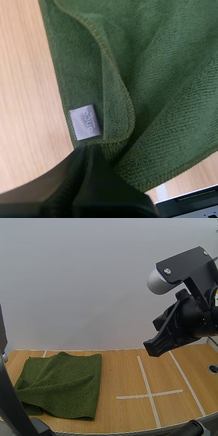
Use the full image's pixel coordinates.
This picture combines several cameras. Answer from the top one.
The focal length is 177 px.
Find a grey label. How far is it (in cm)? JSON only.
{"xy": [85, 122], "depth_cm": 18.0}
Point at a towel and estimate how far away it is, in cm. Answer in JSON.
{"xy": [164, 68], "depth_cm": 19.1}
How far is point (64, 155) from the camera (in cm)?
18.6
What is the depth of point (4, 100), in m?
0.184
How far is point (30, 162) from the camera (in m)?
0.185
